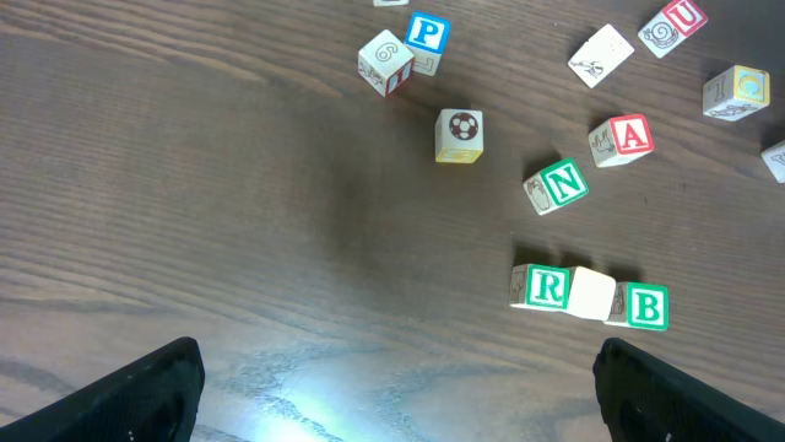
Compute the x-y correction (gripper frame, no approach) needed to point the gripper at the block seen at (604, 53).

16.2 centimetres to the right, 5.4 centimetres up

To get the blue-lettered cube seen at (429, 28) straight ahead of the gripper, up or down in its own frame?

up

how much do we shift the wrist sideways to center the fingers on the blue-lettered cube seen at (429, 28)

2.6 centimetres to the right

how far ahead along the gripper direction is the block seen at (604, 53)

~26.3 centimetres

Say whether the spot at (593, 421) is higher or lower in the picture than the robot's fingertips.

lower

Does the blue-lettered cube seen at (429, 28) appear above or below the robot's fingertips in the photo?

above

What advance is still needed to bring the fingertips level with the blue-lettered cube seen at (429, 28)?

~25.9 centimetres

